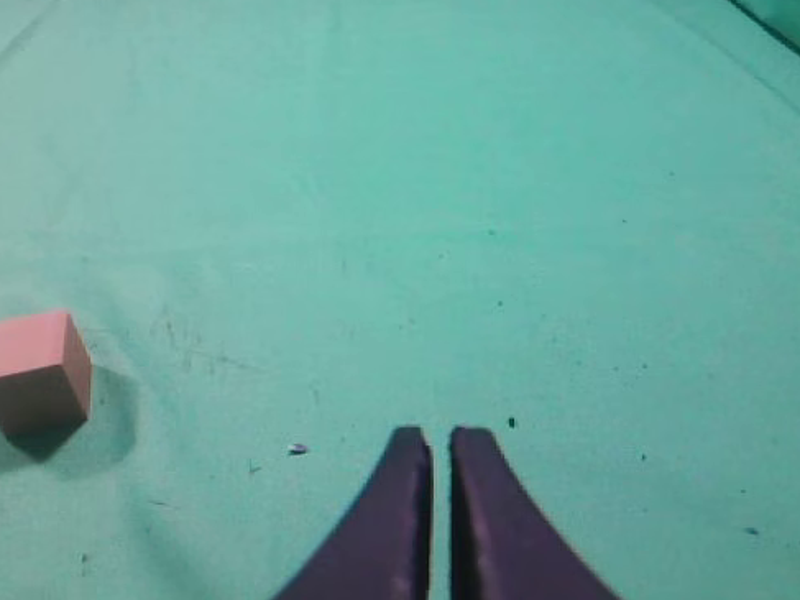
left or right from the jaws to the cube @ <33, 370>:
Left
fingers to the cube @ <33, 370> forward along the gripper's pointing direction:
15 cm
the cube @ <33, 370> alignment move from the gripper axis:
Left by 14 cm and down by 8 cm
